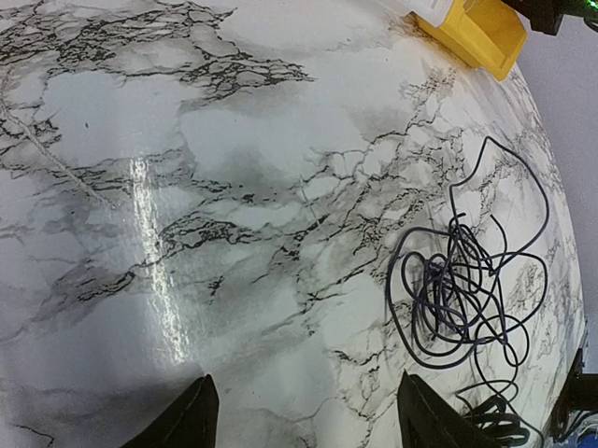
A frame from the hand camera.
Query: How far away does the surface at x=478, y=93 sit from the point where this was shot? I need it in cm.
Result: Maybe 27.7 cm.
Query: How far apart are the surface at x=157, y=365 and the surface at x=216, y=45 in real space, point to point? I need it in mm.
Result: That's roughly 136 mm.
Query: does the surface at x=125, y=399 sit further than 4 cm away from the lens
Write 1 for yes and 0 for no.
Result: 1
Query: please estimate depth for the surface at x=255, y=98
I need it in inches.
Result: Maybe 5.2 in.
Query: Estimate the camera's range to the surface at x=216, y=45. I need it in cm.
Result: Roughly 12.5 cm.
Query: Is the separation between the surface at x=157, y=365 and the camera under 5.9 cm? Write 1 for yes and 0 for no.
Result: 0
